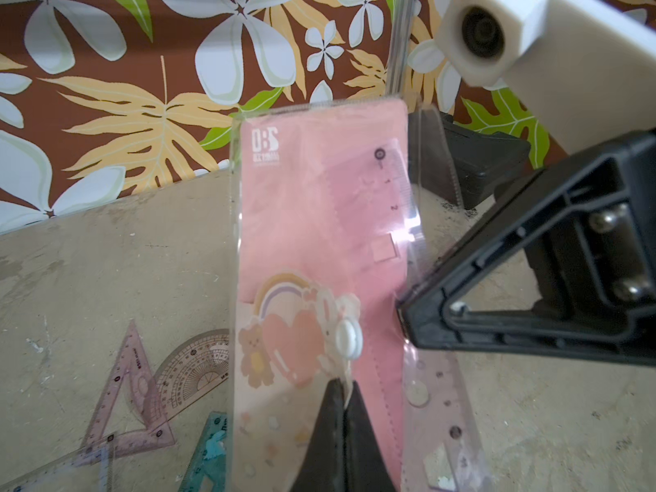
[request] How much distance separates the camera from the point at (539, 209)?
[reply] The depth of the point at (539, 209) is 83 mm.
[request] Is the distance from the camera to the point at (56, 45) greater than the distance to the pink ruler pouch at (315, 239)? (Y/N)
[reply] Y
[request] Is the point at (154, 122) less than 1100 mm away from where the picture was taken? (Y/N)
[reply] Y
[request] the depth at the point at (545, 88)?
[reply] From the look of it, the point at (545, 88) is 101 mm from the camera.
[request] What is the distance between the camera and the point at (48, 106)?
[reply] Seen from the camera, the point at (48, 106) lies at a depth of 385 mm.
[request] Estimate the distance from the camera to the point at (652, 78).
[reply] Along the camera's viewing axis, the point at (652, 78) is 78 mm out.
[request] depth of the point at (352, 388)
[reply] The z-distance from the camera to the point at (352, 388) is 84 mm.
